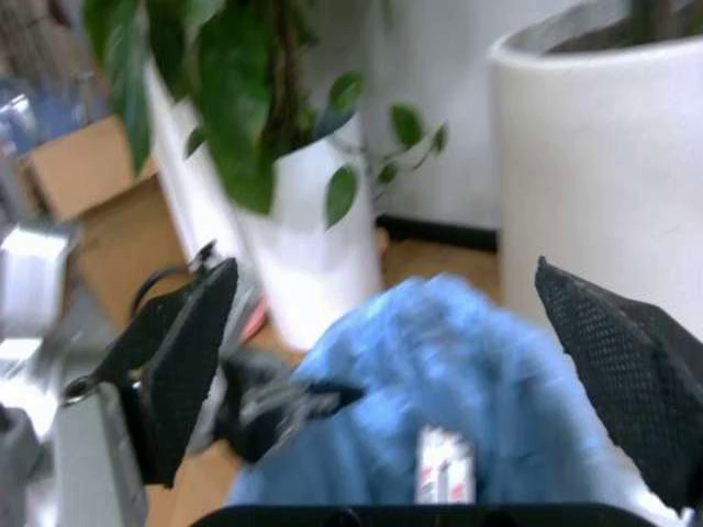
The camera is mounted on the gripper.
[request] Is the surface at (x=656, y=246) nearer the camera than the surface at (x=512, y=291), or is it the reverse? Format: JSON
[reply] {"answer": "surface at (x=656, y=246)"}
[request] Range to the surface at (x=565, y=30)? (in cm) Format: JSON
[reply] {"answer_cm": 55.4}
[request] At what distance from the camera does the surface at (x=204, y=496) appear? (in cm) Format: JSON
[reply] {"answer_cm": 74.6}
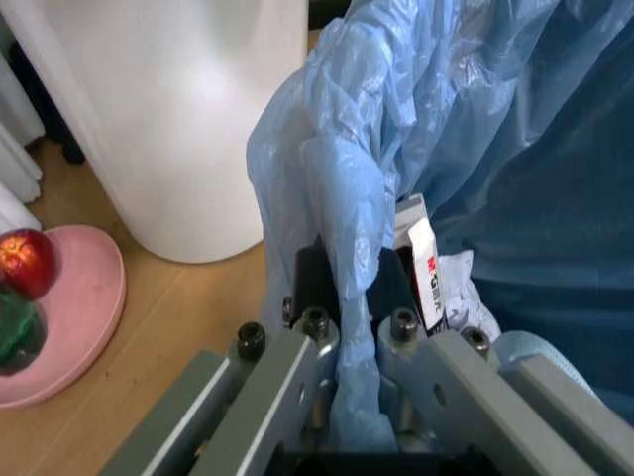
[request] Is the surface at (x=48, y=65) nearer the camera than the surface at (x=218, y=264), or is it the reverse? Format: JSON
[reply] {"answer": "surface at (x=48, y=65)"}
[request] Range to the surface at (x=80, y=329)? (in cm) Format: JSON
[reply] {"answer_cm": 43.2}
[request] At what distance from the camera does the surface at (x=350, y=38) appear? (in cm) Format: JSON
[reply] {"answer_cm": 12.7}
